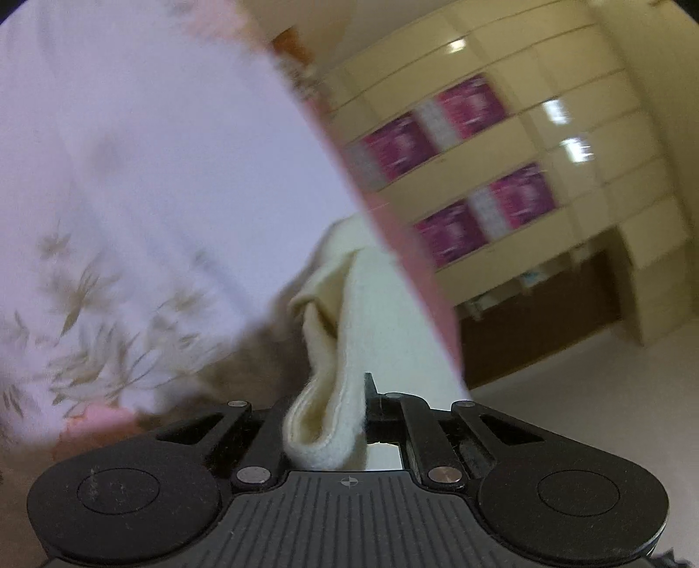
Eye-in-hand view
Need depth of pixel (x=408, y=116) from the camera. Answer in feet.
6.6

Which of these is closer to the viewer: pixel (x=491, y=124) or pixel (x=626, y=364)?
pixel (x=491, y=124)

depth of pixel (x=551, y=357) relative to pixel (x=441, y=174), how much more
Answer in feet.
2.7

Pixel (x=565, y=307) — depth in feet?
8.8

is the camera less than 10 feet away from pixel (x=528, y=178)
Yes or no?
Yes.

